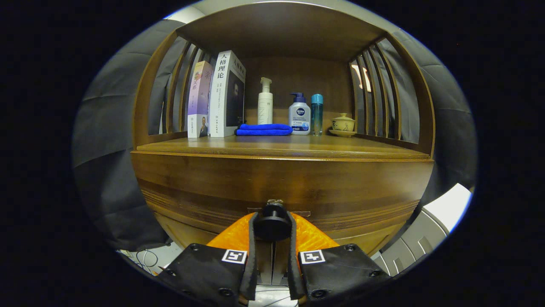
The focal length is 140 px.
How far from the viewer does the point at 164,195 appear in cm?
17.5

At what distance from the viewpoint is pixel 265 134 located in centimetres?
32.3

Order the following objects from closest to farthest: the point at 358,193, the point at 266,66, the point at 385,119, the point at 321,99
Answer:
the point at 358,193 → the point at 385,119 → the point at 321,99 → the point at 266,66

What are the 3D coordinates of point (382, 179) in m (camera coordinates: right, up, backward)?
(0.142, -0.031, -0.144)

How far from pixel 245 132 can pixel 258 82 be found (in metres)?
0.283

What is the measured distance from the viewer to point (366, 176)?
0.478 feet

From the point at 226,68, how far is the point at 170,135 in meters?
0.227

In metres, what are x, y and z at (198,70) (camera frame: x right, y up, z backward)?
(-0.194, 0.257, -0.239)

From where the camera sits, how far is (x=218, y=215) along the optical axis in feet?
0.562

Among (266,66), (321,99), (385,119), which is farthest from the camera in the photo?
(266,66)

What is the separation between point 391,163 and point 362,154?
52 mm

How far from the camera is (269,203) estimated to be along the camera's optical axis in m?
0.159

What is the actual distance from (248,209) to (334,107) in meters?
0.478

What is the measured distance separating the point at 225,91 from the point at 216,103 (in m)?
0.037

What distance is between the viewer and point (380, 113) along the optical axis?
0.948 feet

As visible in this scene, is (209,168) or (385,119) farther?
(385,119)

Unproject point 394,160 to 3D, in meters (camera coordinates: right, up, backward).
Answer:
(0.159, -0.003, -0.138)

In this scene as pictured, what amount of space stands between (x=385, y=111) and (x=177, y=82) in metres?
0.544

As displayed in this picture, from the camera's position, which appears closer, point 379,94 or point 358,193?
point 358,193

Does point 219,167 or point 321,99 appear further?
point 321,99

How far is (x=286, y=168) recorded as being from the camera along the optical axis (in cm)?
15.2

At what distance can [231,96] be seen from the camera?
0.307 metres

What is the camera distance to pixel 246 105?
45.8 centimetres
